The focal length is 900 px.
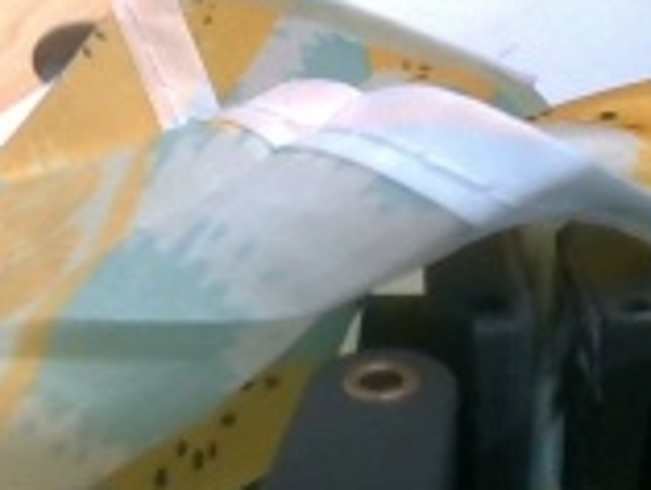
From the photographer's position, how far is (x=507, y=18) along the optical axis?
0.472 m

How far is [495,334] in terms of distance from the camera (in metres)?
0.084

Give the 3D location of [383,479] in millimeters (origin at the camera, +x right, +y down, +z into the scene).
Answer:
(4, 17, 63)

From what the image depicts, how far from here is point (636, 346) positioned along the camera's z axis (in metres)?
0.079

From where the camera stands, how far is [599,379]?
0.079 m

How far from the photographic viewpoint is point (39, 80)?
1.416ft

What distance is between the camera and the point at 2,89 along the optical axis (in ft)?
1.395

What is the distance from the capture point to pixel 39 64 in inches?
17.23

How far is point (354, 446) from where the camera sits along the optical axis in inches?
2.68

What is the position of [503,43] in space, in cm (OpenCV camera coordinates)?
(9.1, -10.1, 45.8)

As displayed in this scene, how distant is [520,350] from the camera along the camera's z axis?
0.274 ft
